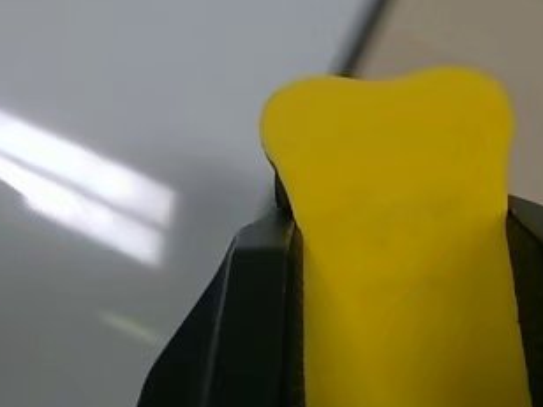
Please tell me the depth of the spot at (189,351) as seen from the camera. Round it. around 7cm
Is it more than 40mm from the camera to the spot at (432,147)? yes
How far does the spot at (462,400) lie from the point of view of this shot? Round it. around 8cm
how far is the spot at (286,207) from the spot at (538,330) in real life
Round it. around 4cm
